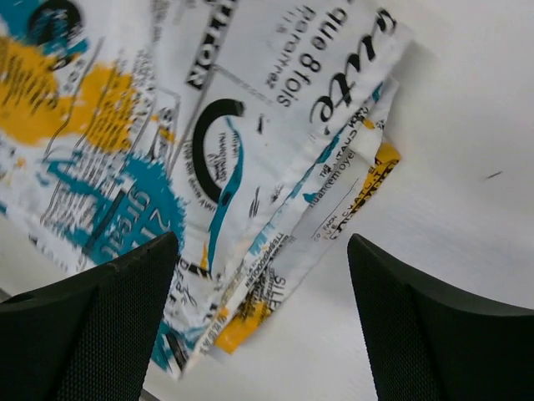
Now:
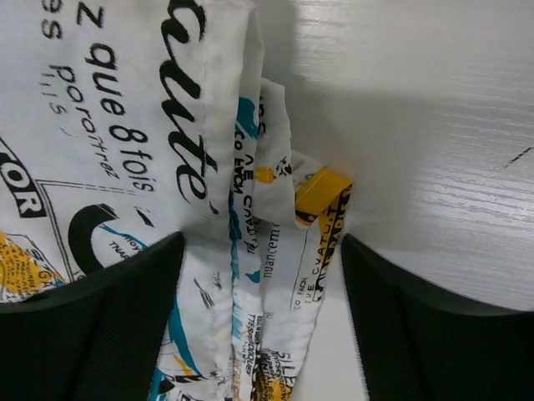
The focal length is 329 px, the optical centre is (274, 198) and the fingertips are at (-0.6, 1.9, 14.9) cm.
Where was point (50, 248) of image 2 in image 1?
[185, 114]
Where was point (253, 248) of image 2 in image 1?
[327, 171]
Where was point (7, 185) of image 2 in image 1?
[196, 57]
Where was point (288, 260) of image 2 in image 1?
[332, 198]
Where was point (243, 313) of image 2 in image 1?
[273, 231]
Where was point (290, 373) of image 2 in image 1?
[277, 298]
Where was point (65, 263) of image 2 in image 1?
[186, 130]
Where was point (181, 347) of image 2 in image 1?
[212, 239]
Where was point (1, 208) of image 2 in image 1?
[178, 70]
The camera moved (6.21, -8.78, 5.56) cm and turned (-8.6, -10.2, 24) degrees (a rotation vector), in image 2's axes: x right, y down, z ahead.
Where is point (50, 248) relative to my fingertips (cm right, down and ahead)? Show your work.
Same point in image 1: (185, 114)
Lens distortion: small
With the camera's turn undone = (185, 114) rotated by (8.6, 10.2, -24) degrees = (205, 97)
Shift in x = 205 - 50 = 155 px
Pixels from centre = 205 - 274 = -69 px
Depth = (focal length · move right - pixels from centre · move ahead) / shift = (329 · 6.21 - (-69) · 5.56) / 155 = (2043.09 - (-383.64)) / 155 = 2426.73 / 155 = 15.7 cm
Right of the camera ≈ -10.9 cm
Down from the camera ≈ 2.4 cm
Offset = (right, down, depth) - fingertips = (-10.9, 2.4, 15.7) - (-0.6, 1.9, 14.9) = (-10.3, 0.5, 0.8) cm
Would closing now pinch that exact spot? no
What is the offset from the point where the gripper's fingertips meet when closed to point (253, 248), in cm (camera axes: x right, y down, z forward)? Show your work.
Same point in image 1: (327, 171)
Lens distortion: small
With the camera's turn undone = (327, 171) rotated by (8.6, 10.2, -24) degrees = (363, 86)
Shift in y = 86 - 248 = -162 px
Pixels from centre = 86 - 198 = -112 px
Depth = (focal length · move down - pixels from centre · move ahead) / shift = (329 · (-8.78) - (-112) · 5.56) / (-162) = (-2888.62 - (-622.72)) / (-162) = -2265.9 / (-162) = 14.0 cm
Right of the camera = (x - centre x) · depth / focal length = (253 - 274) · 14.0 / 329 = -0.9 cm
Down from the camera = (y - centre y) · depth / focal length = (248 - 198) · 14.0 / 329 = 2.1 cm
Offset = (right, down, depth) - fingertips = (-0.9, 2.1, 14.0) - (-0.6, 1.9, 14.9) = (-0.3, 0.2, -0.9) cm
Would closing now pinch that exact spot? yes
